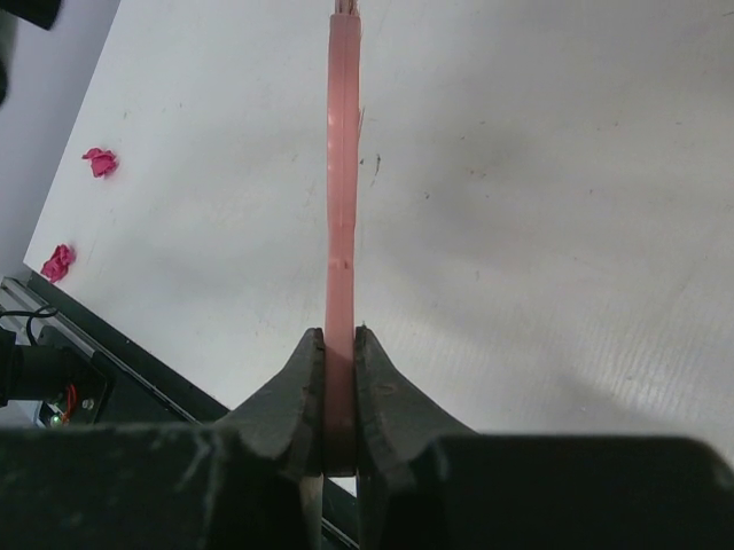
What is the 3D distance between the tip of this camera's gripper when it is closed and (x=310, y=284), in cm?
25.6

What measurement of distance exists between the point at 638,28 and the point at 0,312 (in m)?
0.898

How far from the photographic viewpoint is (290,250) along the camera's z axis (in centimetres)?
42.3

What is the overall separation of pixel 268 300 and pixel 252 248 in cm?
5.8

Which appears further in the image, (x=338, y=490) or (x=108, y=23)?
(x=108, y=23)

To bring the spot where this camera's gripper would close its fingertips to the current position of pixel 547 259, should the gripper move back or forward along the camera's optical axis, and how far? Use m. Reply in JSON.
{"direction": "forward", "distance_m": 0.151}

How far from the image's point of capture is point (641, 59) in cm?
29.8

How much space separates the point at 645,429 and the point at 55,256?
2.292ft

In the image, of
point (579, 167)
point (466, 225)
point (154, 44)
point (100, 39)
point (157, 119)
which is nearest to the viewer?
point (579, 167)

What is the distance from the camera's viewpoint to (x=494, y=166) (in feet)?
1.099

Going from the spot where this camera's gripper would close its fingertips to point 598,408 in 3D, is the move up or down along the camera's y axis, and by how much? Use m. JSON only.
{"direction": "down", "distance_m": 0.052}

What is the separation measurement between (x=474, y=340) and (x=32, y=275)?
0.707 meters

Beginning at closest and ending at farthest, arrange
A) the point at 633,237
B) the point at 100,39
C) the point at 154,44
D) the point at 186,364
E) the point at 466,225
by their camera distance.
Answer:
the point at 633,237, the point at 466,225, the point at 186,364, the point at 154,44, the point at 100,39

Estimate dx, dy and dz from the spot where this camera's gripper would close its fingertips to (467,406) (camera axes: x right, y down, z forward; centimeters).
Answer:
(6.9, 6.2, 15.7)

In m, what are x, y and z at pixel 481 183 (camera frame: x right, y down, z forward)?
(0.077, -0.061, 0.338)

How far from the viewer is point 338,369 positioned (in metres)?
0.111

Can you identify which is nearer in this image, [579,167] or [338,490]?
[579,167]

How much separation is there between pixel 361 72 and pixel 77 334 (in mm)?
468

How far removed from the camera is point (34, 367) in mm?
539

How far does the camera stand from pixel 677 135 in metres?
0.277

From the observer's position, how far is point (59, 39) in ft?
2.493

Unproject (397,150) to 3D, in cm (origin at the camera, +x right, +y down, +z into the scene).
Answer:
(2.3, -9.6, 38.4)

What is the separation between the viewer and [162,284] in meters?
0.519

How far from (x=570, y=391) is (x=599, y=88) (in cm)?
18.3

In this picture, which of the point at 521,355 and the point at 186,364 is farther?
the point at 186,364

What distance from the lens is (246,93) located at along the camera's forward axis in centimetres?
51.5

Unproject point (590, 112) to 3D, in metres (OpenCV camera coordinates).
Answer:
(0.136, -0.099, 0.307)
